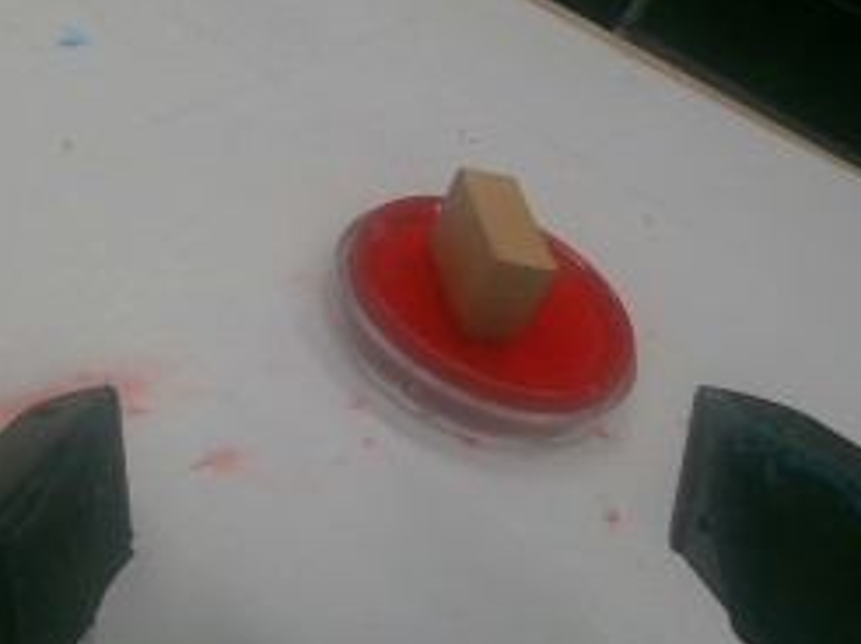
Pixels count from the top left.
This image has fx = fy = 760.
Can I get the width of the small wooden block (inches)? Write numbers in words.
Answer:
one inch
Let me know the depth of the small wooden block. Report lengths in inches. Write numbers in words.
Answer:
six inches
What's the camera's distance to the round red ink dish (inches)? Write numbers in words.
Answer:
seven inches
